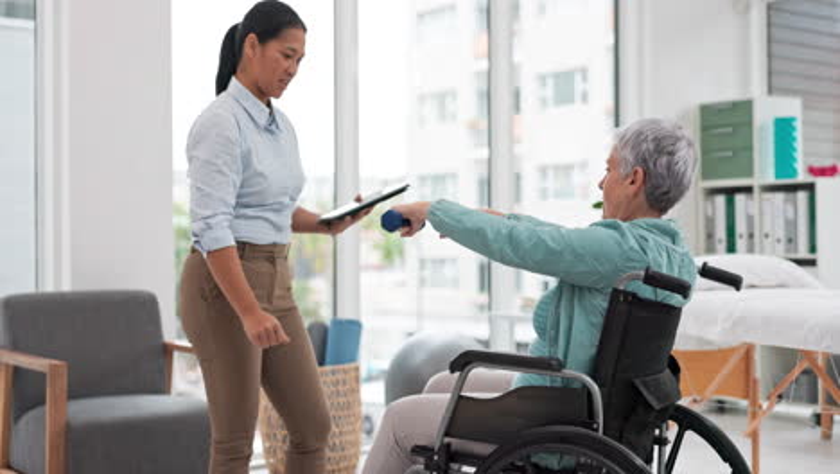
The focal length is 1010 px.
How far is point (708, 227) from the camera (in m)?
5.258
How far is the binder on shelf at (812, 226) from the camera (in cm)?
485.2
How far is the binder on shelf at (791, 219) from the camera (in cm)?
491.0
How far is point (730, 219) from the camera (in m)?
5.145
